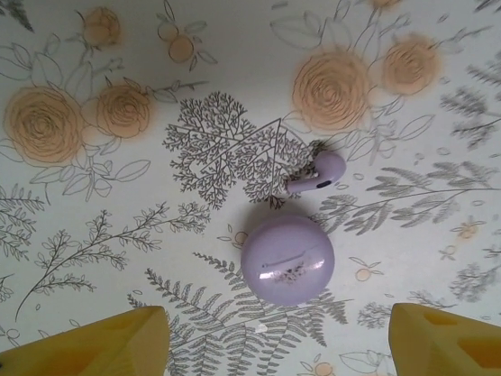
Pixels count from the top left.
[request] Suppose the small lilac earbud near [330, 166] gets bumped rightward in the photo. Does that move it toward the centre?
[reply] no
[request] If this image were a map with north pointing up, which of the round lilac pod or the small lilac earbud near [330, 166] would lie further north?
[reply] the small lilac earbud
